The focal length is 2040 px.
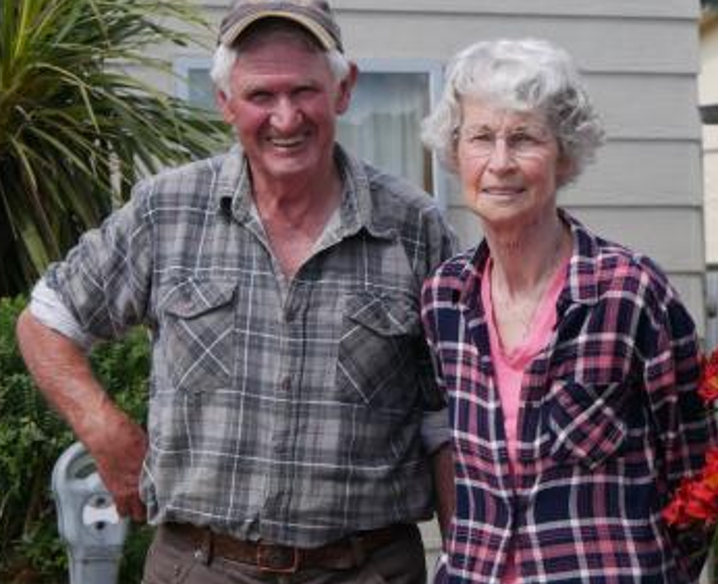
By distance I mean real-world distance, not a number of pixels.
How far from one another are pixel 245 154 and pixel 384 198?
0.84 ft

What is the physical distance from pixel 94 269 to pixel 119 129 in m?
2.72

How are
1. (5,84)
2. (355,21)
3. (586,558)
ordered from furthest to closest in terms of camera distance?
(355,21)
(5,84)
(586,558)

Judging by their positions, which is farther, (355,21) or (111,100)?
(355,21)

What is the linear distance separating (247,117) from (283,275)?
0.28 metres

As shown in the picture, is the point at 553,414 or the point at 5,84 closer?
the point at 553,414

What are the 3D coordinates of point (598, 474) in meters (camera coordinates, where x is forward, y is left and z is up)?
(2.98, -0.35, -0.27)

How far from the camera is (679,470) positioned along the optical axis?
3.09m

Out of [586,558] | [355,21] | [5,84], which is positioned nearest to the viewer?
[586,558]

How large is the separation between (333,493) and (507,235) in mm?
550

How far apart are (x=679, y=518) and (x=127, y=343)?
3.02m

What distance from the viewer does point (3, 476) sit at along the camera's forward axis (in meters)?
5.49

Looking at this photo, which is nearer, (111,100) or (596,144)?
(596,144)

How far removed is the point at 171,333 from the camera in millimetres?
3479

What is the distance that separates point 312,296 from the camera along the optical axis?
3451 mm

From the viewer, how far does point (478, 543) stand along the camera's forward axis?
3.04 metres

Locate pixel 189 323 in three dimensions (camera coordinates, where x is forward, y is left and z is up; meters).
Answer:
(3.45, 0.29, -0.05)

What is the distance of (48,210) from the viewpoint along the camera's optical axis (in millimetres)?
6147

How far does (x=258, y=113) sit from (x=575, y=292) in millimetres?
729

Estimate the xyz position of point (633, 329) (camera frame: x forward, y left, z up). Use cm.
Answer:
(302, -41, -6)

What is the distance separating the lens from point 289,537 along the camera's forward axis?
132 inches

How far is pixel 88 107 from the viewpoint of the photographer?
5.80m

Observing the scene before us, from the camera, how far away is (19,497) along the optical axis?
5522mm
